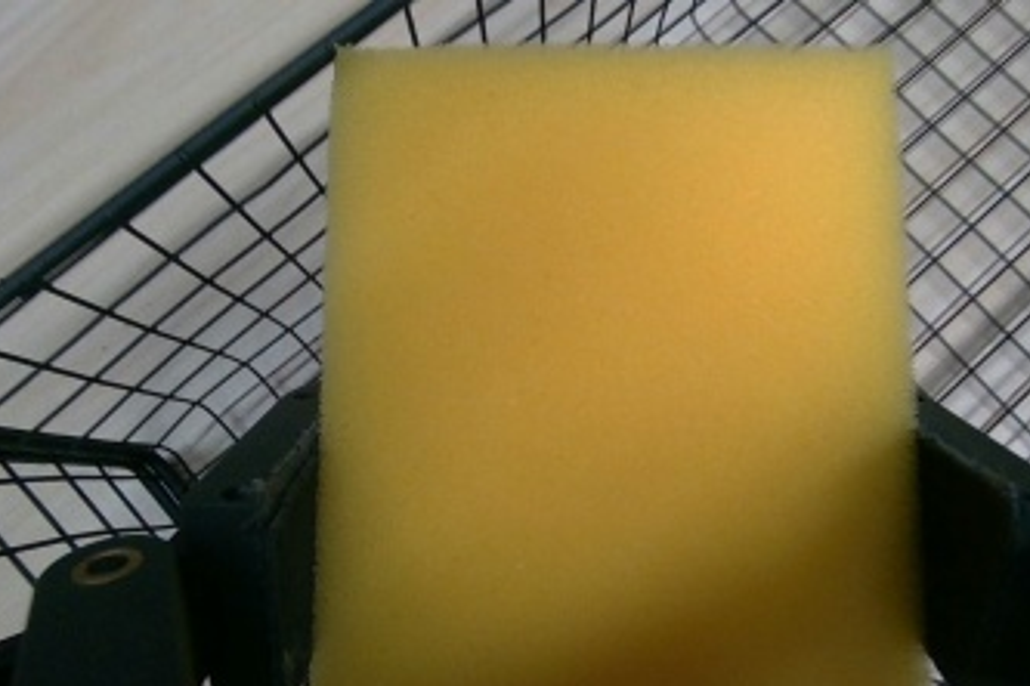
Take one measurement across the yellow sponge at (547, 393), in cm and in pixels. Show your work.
Real size: about 6.6 cm
Edges: (323, 393), (910, 393)
Apparent size = 910 - 323 = 587 px
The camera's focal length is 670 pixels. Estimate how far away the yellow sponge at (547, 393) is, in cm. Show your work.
Distance = focal length * real size / apparent size = 670 * 6.6 / 587 = 7.5 cm
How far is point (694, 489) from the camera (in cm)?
7.3
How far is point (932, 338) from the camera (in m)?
0.164
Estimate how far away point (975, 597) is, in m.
0.068
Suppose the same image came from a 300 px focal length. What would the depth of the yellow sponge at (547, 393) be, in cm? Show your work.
Distance = focal length * real size / apparent size = 300 * 6.6 / 587 = 3.4 cm
